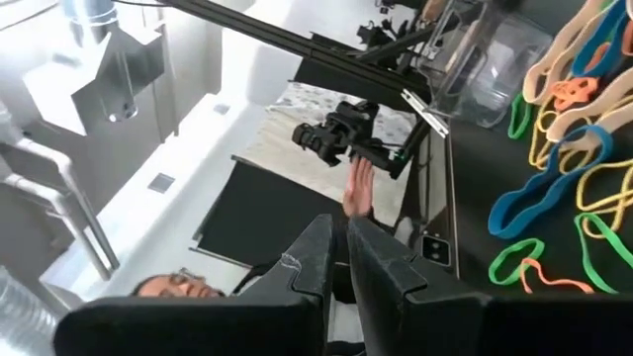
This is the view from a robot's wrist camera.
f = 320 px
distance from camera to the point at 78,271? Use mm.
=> around 3154 mm
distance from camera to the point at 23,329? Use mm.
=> around 2479 mm
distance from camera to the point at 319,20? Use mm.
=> around 3367 mm
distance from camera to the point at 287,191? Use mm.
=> around 3119 mm
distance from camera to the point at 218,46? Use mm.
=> around 4130 mm
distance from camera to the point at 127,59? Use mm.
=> around 2946 mm
